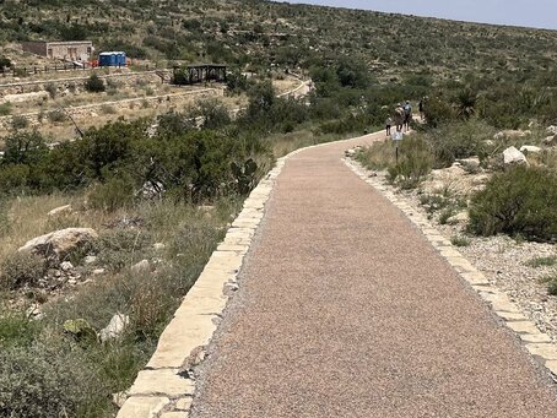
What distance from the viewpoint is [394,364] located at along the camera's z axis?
470cm

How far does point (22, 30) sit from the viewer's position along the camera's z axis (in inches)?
1995

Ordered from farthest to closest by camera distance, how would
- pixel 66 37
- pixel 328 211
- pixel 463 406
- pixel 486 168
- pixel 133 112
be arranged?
1. pixel 66 37
2. pixel 133 112
3. pixel 486 168
4. pixel 328 211
5. pixel 463 406

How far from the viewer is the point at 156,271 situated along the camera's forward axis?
702 cm

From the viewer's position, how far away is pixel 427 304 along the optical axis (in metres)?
5.97

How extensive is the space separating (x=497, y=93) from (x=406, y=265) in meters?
20.8

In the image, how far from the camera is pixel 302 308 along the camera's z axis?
590 centimetres

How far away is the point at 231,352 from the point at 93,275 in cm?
333

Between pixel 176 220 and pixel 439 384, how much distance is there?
5.95 meters

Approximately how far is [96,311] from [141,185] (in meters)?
5.98

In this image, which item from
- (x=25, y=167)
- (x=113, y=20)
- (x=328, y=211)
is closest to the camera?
(x=328, y=211)

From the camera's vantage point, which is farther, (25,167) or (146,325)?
(25,167)

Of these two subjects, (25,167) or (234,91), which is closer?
(25,167)

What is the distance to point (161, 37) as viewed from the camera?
57961 mm

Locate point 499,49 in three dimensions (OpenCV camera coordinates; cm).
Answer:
(2124, -1531, 6342)

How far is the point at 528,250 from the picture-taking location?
7.82m

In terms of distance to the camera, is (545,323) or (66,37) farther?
(66,37)

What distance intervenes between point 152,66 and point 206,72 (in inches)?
167

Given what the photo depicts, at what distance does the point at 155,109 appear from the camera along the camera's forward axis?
31480mm

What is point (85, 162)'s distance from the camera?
571 inches

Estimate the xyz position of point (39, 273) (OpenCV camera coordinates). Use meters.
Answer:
(-2.71, 0.73, 7.94)

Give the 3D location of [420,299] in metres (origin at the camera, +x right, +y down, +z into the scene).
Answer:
(1.28, 0.81, 6.11)

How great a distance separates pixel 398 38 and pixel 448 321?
65.1 metres
